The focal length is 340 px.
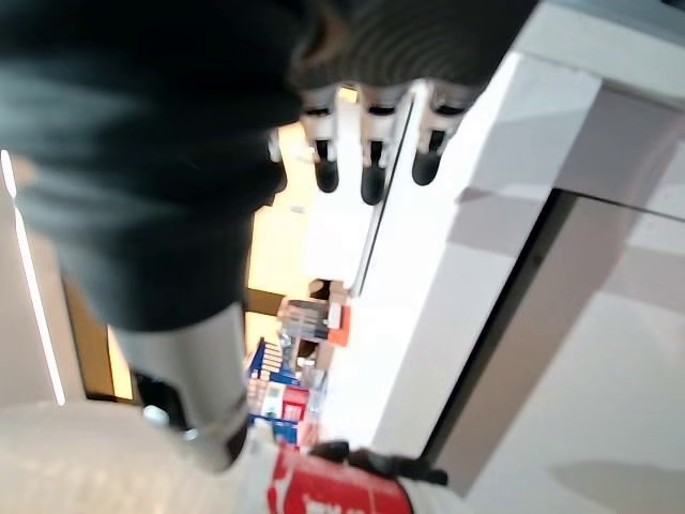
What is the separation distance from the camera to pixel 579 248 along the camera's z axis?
21.8cm

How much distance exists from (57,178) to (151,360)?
4.2cm

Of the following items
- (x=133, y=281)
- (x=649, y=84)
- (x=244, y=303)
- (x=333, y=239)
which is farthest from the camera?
(x=333, y=239)

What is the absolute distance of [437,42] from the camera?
67mm

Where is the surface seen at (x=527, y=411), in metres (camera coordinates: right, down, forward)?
(0.167, 0.115, 0.282)

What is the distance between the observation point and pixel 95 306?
0.232 feet

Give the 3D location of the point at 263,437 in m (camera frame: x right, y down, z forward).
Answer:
(-0.028, 0.073, 0.150)

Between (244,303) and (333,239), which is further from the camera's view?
(333,239)

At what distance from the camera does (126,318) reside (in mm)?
70

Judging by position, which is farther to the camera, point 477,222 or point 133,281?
point 477,222

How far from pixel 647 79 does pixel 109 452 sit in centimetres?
29.3

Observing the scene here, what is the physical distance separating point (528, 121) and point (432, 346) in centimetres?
15.0

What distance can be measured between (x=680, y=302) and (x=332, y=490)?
26.8 cm

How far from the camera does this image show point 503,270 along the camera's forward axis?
210 mm

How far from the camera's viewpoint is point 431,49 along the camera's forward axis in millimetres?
69

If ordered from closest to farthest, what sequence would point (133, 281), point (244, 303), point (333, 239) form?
1. point (133, 281)
2. point (244, 303)
3. point (333, 239)

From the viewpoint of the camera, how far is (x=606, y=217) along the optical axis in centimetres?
20.7

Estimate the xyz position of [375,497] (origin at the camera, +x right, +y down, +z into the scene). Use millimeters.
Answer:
(19, 88, 133)

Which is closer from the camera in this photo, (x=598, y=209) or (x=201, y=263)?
(x=201, y=263)

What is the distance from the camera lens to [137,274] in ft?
0.204

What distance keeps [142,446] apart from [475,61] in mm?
162

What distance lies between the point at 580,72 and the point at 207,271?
203 millimetres

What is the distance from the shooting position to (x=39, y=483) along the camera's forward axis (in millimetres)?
112
